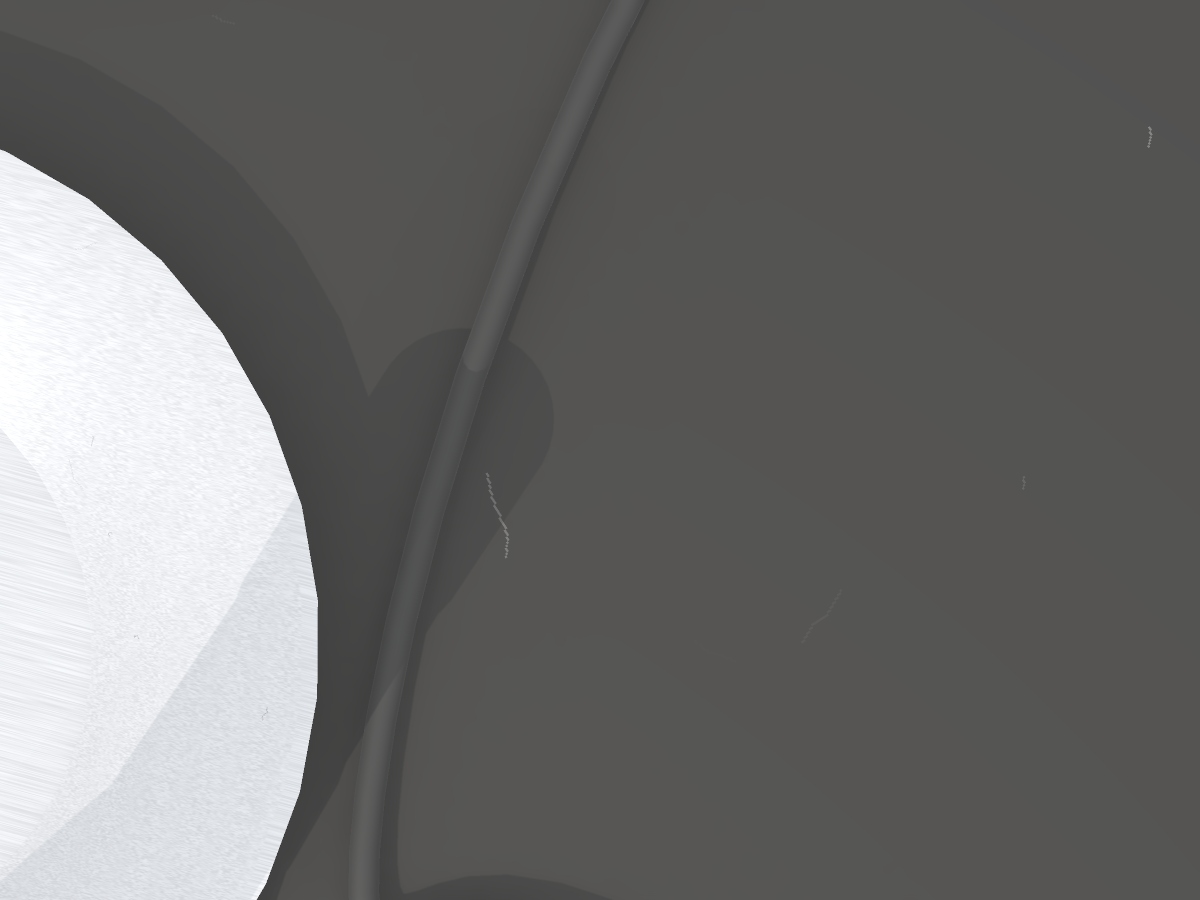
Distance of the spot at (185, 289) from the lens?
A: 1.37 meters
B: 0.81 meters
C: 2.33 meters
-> B
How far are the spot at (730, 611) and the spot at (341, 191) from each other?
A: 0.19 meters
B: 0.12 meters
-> B
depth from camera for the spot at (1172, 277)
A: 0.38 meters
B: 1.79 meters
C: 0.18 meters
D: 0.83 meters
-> D
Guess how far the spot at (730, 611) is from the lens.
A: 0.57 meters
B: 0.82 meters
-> B
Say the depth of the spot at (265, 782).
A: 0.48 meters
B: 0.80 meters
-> B
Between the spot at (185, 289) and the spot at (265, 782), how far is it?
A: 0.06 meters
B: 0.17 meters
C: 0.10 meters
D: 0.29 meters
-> C
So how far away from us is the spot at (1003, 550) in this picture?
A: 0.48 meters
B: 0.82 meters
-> B
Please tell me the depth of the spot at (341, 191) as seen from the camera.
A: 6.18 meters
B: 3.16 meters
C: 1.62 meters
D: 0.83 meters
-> D
